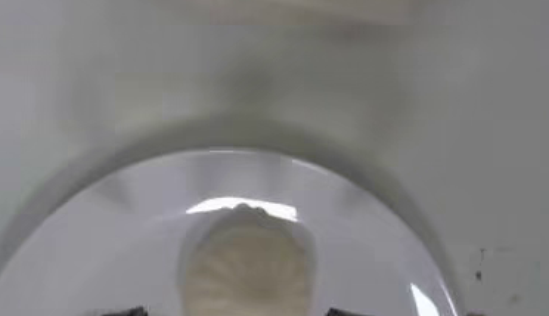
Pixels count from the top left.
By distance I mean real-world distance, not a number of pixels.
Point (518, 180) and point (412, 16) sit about thirteen centimetres from each other.
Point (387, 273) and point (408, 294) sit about two centimetres from each other.
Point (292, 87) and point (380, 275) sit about thirteen centimetres from each other.
